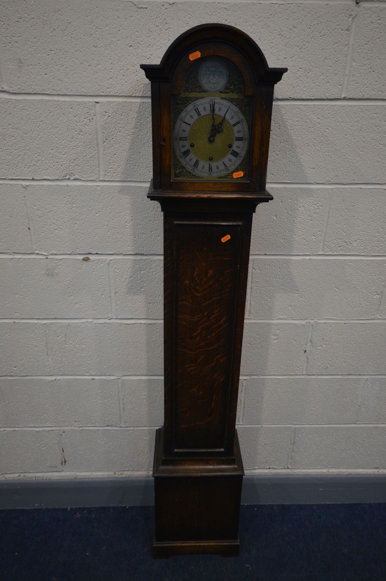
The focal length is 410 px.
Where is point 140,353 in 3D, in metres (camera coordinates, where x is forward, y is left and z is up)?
(1.49, 0.19, -0.23)

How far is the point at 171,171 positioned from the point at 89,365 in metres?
0.82

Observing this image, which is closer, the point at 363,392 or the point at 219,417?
the point at 219,417

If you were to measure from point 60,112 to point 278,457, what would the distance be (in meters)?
1.48

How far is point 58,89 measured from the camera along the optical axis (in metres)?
1.17

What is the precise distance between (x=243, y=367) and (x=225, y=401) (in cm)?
25

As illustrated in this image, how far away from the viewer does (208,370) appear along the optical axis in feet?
4.07

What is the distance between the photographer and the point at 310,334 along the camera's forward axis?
148 cm

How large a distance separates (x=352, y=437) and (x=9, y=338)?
1371mm

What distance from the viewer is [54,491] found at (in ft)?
5.44

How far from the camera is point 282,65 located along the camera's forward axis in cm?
117

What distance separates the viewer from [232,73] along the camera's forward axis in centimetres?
94

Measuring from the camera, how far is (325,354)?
1.52 metres

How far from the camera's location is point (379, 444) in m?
1.67

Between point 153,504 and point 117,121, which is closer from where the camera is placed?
point 117,121

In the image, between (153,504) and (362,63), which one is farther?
(153,504)

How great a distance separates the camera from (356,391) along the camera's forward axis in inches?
62.2

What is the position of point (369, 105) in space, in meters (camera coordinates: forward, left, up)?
(1.22, -0.52, 0.55)

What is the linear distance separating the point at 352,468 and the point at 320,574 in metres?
0.43

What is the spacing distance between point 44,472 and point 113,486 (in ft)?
0.93

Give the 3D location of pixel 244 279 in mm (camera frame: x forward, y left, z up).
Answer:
(1130, -141, 30)
